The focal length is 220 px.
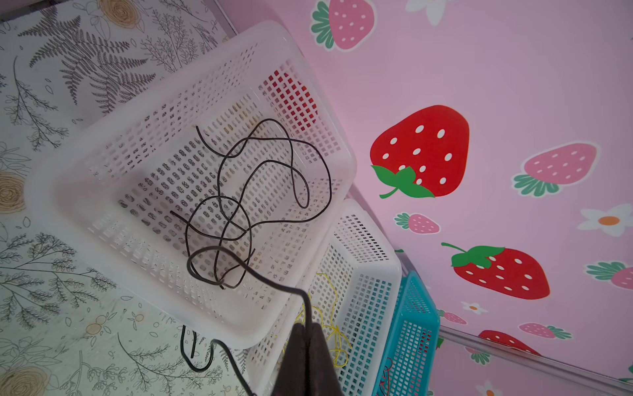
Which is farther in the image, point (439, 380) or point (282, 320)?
point (439, 380)

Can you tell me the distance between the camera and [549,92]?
0.261 m

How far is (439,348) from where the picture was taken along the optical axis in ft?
2.658

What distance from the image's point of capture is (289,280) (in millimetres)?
310

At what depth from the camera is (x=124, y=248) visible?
215 millimetres

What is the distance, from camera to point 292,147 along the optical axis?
17.11 inches

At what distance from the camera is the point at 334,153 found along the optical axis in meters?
0.424

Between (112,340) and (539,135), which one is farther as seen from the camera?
(539,135)

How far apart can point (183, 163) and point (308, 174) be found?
0.229m

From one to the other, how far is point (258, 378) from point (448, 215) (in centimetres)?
44.0

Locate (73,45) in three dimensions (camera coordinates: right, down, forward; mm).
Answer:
(-266, -174, 253)

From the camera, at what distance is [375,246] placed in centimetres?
49.3

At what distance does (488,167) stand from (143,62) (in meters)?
0.525

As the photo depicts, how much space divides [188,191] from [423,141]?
38.3 cm

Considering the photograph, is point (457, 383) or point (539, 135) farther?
point (457, 383)

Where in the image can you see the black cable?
(260, 178)

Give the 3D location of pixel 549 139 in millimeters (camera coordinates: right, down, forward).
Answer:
(318, -85, 292)

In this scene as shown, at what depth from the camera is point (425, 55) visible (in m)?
0.295
